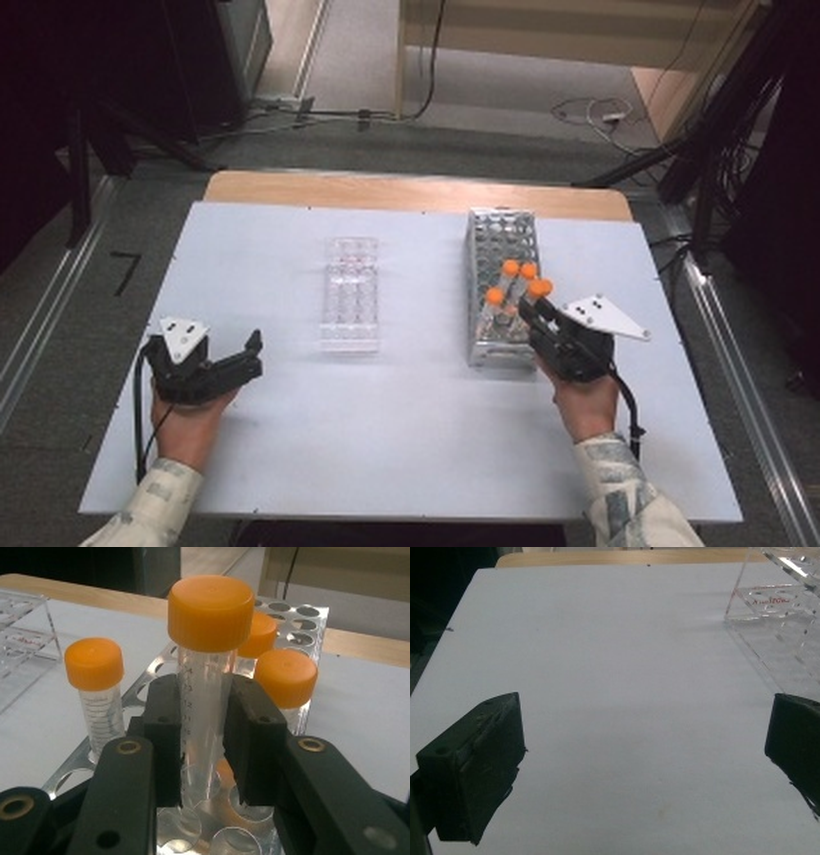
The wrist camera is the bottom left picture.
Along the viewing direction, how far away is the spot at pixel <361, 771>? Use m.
0.236

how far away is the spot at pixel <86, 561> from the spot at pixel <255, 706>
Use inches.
59.0

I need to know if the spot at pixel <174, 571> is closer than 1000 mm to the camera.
no

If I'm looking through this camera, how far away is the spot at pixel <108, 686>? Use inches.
4.4

